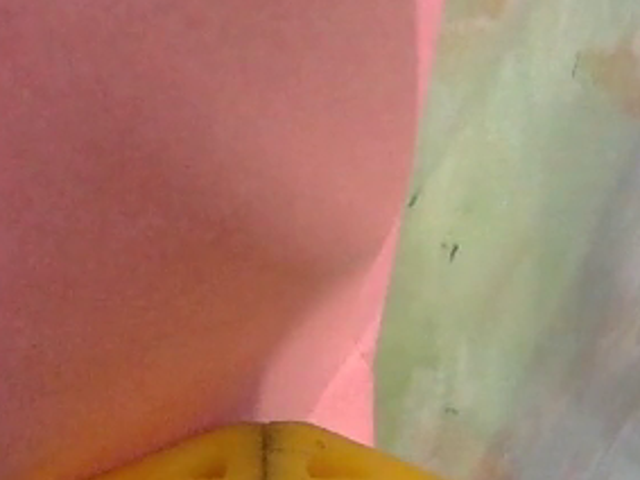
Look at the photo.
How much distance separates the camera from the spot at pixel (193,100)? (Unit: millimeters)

About 74 millimeters

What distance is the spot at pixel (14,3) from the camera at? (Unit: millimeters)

About 59 millimeters

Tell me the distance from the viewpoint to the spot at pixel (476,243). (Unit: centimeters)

About 14 centimeters

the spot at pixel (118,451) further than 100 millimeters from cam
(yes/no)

No

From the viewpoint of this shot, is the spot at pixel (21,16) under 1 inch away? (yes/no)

No

